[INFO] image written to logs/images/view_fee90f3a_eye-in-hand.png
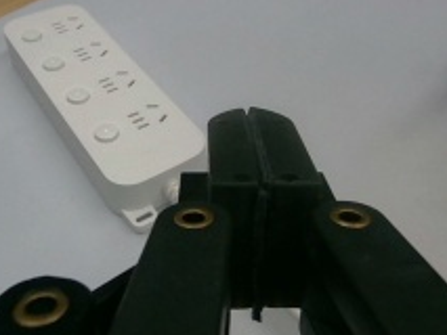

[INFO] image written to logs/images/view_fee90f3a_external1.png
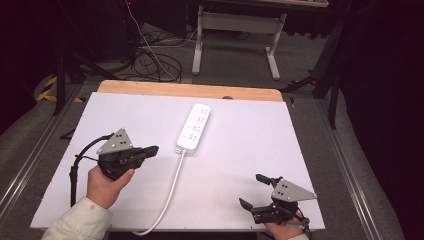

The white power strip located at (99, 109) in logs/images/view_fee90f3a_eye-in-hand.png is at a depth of 29.5 centimetres.
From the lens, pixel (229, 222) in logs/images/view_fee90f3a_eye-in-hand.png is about 7.6 centimetres away.
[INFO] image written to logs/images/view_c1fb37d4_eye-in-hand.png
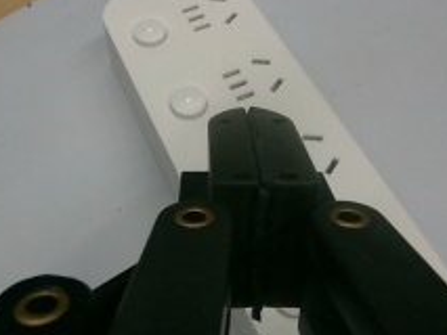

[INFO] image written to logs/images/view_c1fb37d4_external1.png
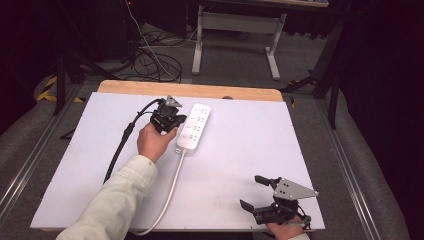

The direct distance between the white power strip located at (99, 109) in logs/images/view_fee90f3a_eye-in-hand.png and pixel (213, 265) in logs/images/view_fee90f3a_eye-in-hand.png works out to 24.8 centimetres.
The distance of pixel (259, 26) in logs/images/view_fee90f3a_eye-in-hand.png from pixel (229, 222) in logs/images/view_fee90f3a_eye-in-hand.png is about 37.8 centimetres.
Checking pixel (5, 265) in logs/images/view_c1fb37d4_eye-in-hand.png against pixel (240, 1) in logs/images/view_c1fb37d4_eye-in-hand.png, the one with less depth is pixel (5, 265) in logs/images/view_c1fb37d4_eye-in-hand.png.
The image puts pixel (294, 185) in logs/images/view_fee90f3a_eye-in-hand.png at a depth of 8.3 centimetres.
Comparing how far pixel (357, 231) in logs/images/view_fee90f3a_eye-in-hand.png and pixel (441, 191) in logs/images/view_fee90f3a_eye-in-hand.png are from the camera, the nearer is pixel (357, 231) in logs/images/view_fee90f3a_eye-in-hand.png.
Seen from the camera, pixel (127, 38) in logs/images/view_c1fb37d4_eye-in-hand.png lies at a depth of 20.4 centimetres.
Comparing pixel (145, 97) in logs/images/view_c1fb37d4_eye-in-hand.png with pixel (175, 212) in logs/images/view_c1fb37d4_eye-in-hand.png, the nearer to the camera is pixel (175, 212) in logs/images/view_c1fb37d4_eye-in-hand.png.
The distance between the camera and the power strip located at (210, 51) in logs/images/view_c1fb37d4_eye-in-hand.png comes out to 20.0 centimetres.
